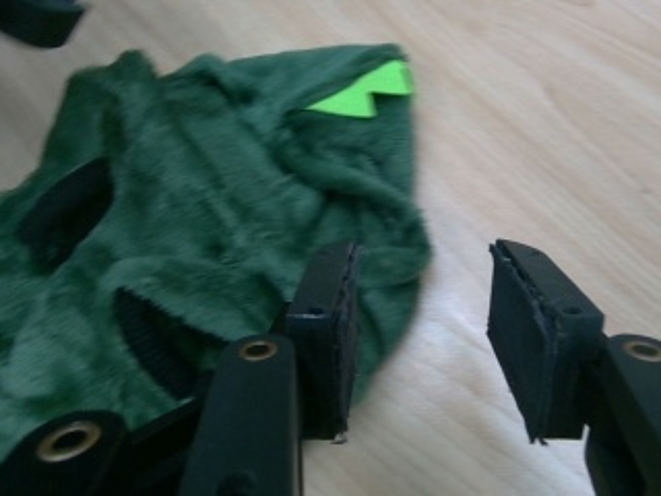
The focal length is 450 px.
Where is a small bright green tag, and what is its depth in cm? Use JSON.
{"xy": [387, 79], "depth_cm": 17.3}
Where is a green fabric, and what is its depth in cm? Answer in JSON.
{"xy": [255, 180], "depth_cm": 16.1}
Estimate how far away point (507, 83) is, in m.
0.193
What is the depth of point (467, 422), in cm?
14.4
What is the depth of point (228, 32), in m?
0.216
